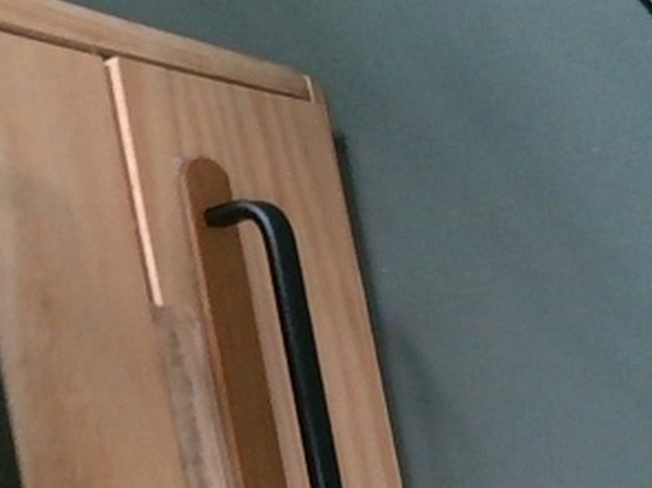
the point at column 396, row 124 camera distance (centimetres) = 44.4
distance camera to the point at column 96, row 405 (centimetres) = 26.0
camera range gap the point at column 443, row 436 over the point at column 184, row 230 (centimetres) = 10.7
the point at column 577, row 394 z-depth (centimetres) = 40.0
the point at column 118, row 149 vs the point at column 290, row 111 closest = point at column 118, row 149
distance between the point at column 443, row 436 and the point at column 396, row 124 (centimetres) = 15.7
